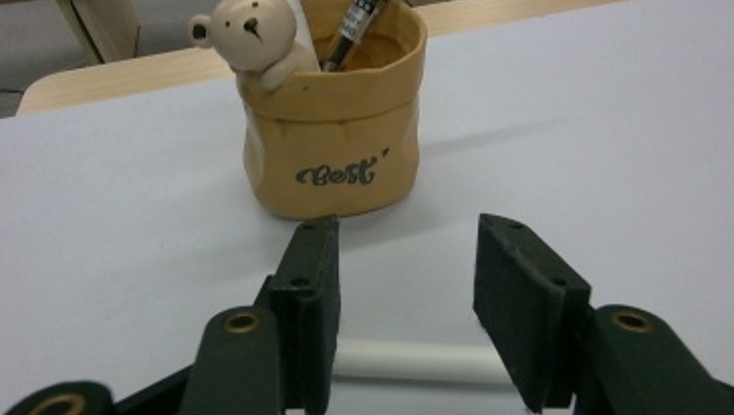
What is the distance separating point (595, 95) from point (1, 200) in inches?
13.39

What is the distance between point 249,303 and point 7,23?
246.8cm

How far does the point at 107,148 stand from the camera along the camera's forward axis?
251 mm

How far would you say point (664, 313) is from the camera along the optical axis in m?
0.169

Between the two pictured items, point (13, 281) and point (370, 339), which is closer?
point (370, 339)

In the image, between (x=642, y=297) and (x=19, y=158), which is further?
(x=19, y=158)

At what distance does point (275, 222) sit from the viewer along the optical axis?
0.679 feet

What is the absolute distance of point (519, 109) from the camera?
264 mm

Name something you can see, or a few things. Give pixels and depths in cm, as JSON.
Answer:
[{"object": "white pen", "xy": [414, 363], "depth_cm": 14.8}, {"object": "black pen", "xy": [363, 19], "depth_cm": 18.4}, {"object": "tan pen pot", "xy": [331, 129], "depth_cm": 16.5}]

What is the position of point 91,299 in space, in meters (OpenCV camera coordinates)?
(-0.115, 0.038, 0.181)

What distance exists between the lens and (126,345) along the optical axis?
0.545 ft

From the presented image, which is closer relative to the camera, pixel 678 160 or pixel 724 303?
pixel 724 303

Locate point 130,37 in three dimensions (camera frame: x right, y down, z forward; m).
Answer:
(-0.917, -0.660, 1.704)

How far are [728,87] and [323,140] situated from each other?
27.2 cm

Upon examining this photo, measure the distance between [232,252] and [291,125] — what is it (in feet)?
0.222

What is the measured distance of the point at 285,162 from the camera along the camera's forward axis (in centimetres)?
17.6

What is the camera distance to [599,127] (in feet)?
0.818

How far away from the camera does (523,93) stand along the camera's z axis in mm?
274
